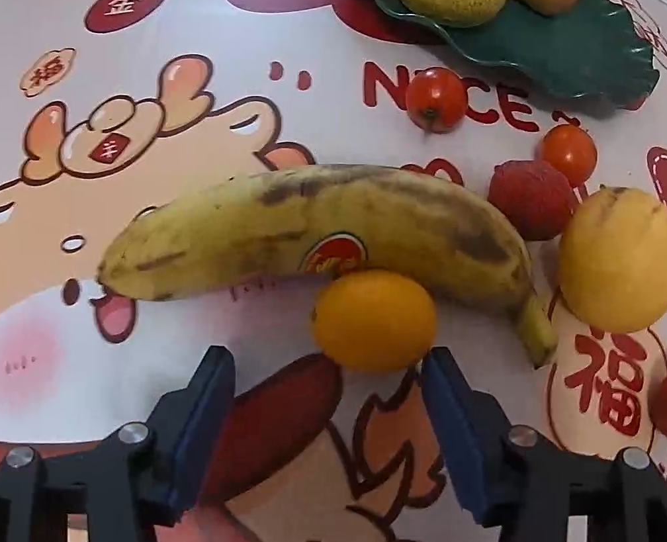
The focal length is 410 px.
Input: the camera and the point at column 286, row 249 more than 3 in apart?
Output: yes
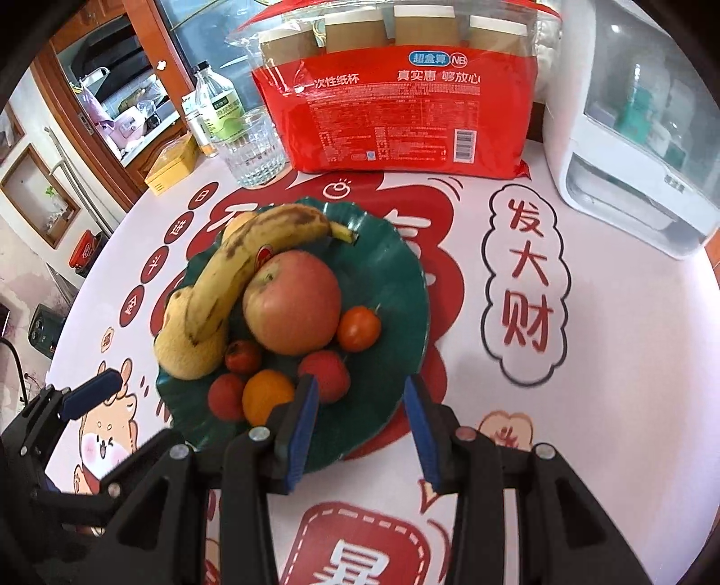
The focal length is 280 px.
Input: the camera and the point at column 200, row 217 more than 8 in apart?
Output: yes
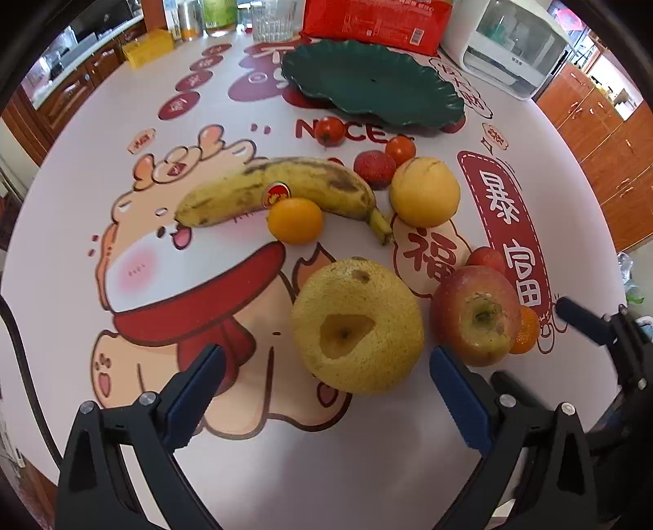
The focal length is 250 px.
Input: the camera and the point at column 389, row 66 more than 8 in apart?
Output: yes
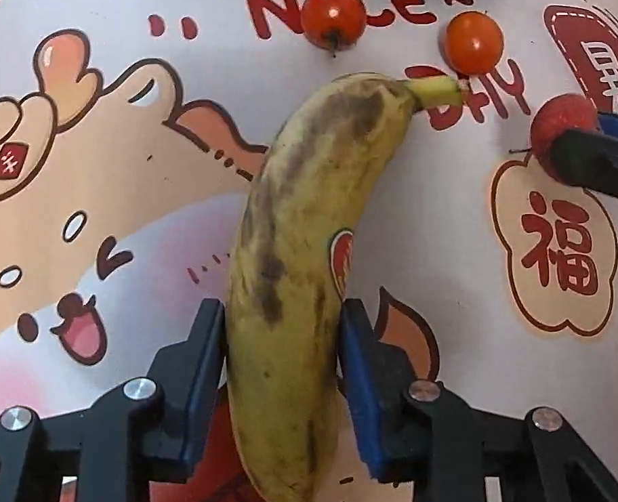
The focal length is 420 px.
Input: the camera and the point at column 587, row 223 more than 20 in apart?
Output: no
